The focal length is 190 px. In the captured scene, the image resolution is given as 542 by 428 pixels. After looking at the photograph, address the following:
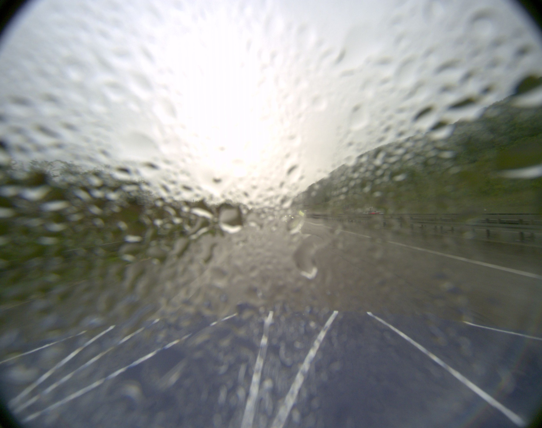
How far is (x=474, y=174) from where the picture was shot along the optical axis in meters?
46.8

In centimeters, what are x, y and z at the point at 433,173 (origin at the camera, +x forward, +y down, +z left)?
(6900, -1557, -5857)

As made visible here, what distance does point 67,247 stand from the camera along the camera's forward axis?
832 cm

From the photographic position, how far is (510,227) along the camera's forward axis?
840cm

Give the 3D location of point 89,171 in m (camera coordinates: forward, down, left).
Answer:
(14.55, -3.39, 13.94)

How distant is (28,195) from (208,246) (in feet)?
32.8

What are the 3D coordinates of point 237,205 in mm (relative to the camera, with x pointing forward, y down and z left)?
(53833, -3008, 9667)

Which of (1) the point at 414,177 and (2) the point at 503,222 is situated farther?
(1) the point at 414,177

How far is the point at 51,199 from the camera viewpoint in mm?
11127

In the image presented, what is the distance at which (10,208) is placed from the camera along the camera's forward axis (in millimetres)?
8630

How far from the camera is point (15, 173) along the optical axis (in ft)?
33.4

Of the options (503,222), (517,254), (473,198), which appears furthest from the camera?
(473,198)

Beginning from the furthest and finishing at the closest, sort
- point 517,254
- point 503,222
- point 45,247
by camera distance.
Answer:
point 503,222, point 517,254, point 45,247

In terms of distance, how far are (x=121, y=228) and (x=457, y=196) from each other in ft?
182

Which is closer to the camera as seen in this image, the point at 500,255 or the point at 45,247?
the point at 45,247

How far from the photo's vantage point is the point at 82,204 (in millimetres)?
12611

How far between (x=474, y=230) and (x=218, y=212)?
119 ft

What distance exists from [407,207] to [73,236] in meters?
59.5

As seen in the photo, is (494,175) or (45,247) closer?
(45,247)

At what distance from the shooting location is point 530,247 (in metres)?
7.64

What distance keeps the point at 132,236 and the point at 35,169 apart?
686 centimetres

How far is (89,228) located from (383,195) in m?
88.7

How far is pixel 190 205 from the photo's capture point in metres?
31.2
